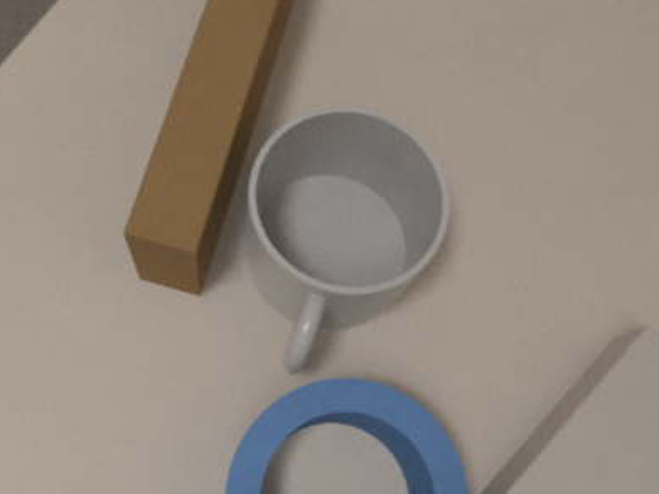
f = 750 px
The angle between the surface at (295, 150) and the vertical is 1 degree.
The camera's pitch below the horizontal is 69 degrees.
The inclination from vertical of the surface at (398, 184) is 1 degree.
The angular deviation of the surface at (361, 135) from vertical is 0 degrees.
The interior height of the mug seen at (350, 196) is 0.067 m.
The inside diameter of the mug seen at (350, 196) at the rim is 0.084 m.
